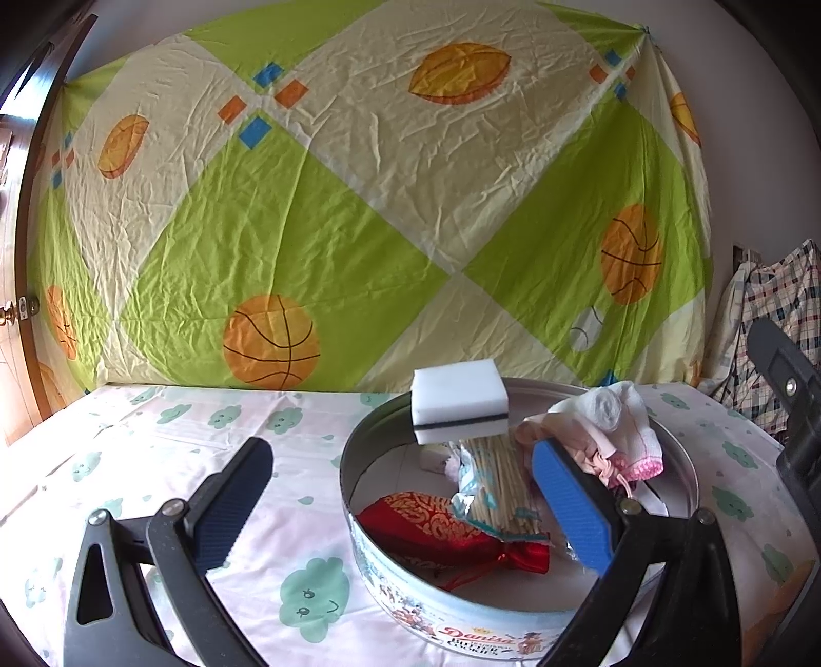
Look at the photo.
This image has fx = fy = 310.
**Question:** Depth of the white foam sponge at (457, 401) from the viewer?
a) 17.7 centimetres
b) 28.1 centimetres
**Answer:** a) 17.7 centimetres

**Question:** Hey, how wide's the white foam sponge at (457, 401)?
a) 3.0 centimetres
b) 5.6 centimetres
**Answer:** b) 5.6 centimetres

